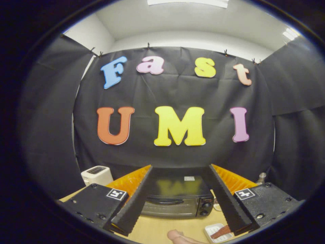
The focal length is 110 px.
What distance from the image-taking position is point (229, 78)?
2.415 ft

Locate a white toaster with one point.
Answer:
[97, 174]

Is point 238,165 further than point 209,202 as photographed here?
Yes

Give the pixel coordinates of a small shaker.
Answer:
[261, 177]

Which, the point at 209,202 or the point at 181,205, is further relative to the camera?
the point at 181,205

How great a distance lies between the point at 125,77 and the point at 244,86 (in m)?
1.029

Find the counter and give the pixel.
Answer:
(161, 231)

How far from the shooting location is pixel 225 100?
71.6 centimetres

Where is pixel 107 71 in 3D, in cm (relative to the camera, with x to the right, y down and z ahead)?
(-55.6, -54.0, 84.1)

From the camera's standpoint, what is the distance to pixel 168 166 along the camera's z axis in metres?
0.674

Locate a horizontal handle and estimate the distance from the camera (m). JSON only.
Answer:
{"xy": [165, 201], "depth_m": 0.286}

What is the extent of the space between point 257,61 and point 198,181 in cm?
157.0

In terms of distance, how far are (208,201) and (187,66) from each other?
1.025 m

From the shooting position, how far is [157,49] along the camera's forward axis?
2.822 ft

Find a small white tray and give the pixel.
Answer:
[211, 229]

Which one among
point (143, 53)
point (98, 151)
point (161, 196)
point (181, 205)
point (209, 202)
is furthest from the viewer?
point (143, 53)

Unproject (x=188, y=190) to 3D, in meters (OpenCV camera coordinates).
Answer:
(0.092, 0.322, 0.354)

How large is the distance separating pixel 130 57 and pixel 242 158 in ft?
4.637

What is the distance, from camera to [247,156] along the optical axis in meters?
0.613

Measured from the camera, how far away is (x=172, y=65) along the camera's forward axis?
820 millimetres

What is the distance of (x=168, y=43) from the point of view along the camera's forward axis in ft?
2.874

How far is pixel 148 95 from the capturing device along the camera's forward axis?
78.8 cm
